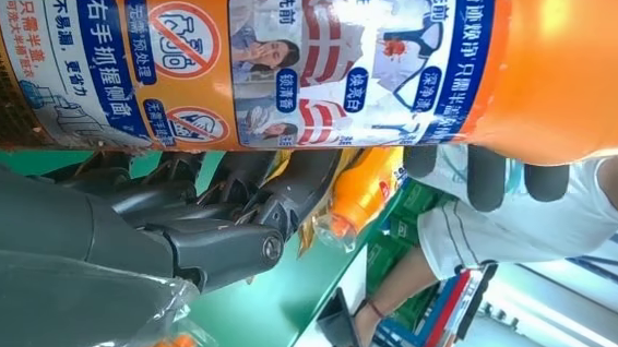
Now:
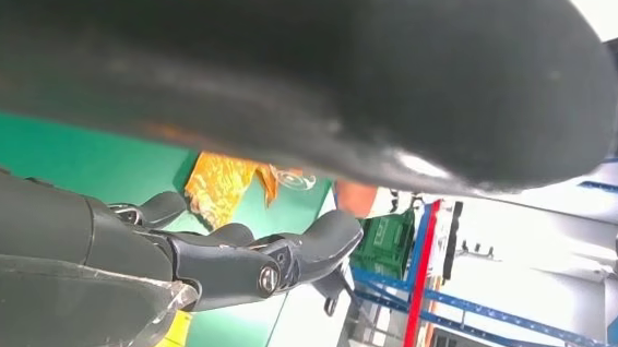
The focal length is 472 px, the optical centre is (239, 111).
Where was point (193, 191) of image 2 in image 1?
hidden
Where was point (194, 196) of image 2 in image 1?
hidden
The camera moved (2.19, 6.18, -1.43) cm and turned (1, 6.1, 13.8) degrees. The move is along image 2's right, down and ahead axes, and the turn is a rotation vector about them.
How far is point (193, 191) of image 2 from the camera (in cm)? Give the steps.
In image 1: hidden, so can't triangulate
Depth by eye ≈ 50.0 cm
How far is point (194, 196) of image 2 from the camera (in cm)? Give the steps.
In image 1: hidden, so can't triangulate
Depth by eye ≈ 50.5 cm
